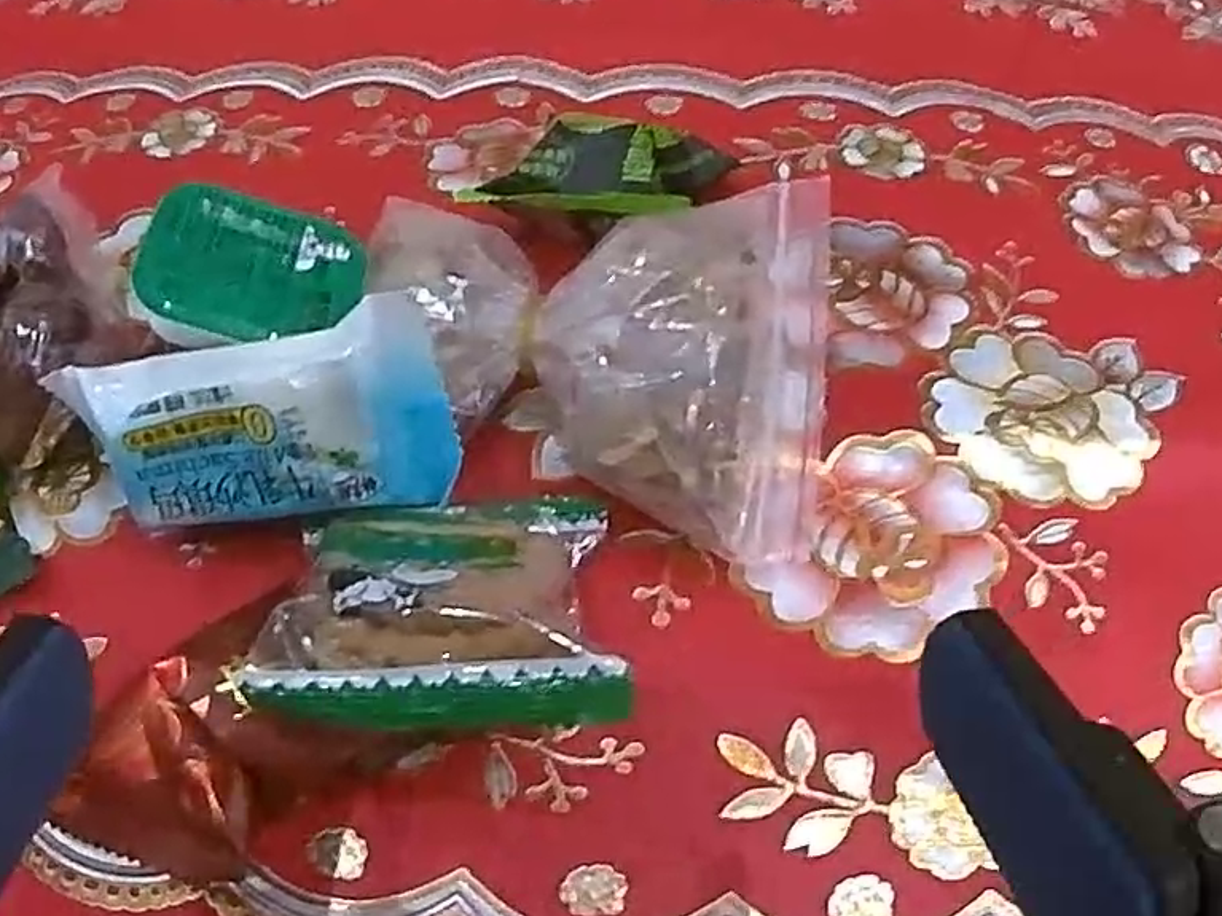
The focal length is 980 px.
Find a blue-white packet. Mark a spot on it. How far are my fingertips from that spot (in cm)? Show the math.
Where the fingertips would meet: at (507, 605), depth ≈ 12.9 cm
Blue-white packet: at (343, 416), depth ≈ 19.1 cm
Forward = object depth − fingertip depth = 19.1 − 12.9 = 6.2 cm
Right of the fingertips ≈ -3.2 cm
Down from the fingertips ≈ -2.0 cm
Total distance = √(forward² + right² + down²) = √(6.2² + (-3.2)² + (-2.0)²) = 7.3 cm
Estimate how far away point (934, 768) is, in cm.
16.8
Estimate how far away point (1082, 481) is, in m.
0.20
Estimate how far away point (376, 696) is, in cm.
15.2
